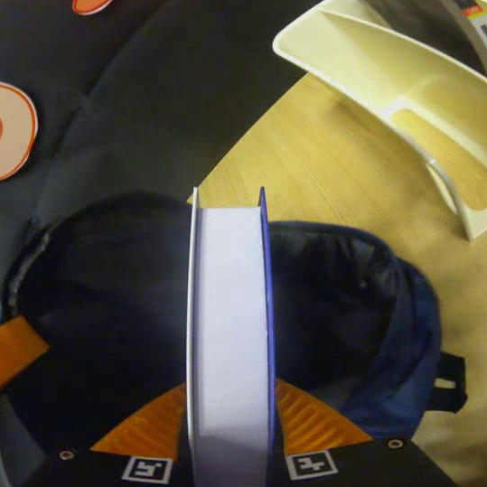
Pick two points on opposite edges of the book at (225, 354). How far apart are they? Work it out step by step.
Actual size ≈ 3.6 cm
Endpoints: (186, 354), (273, 354)
Apparent size = 273 − 186 = 87 px
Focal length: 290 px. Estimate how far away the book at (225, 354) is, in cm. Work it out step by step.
Distance = focal length × actual size ÷ apparent size = 290 × 3.6 ÷ 87 = 12.0 cm
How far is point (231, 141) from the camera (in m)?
0.555
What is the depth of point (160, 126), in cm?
47.0
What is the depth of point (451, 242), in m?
0.215
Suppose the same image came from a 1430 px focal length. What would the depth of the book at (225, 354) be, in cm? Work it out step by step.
Distance = focal length × actual size ÷ apparent size = 1430 × 3.6 ÷ 87 = 59.2 cm
